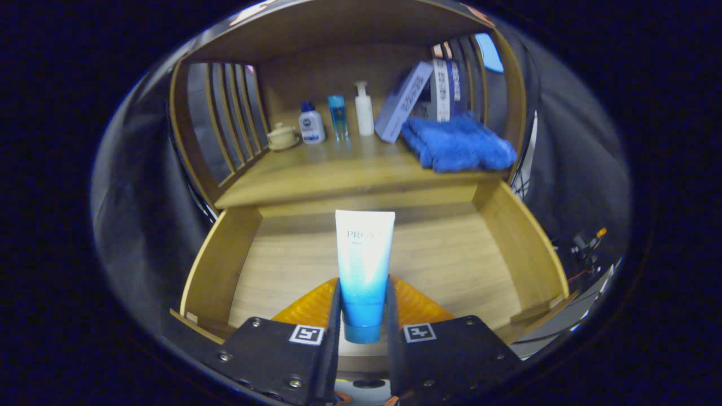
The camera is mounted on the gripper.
Please determine how far apart the small cream jar near [282, 137] and the white pump bottle near [365, 110] are. Measure in cm. Just the number. -> 23.0
Please determine how far apart the white-and-blue bottle near [311, 124] and the surface at [463, 87] are. Measure in cm. Just the number. -> 38.0
Please determine how far apart the pulled-out wooden drawer near [217, 265] and the blue bottle near [338, 117] are. Measure in cm. Just the number. -> 45.8
Please determine how far apart the white-to-blue squeeze tube near [364, 259] and the surface at [417, 183] are. Measure in cm. Just the number. -> 17.7
Please determine how far apart the surface at [325, 167] and the folded blue towel near [459, 144] are. Measure in cm. Just the number. -> 22.6
Please determine how far apart the surface at [301, 194] and the surface at [497, 321] are. Measure in cm. Just the number. -> 35.9
Depth ordering question: the surface at [497, 321] in front of the white-to-blue squeeze tube near [364, 259] relative to the camera? Write 1 for yes and 0 for no. -> 0
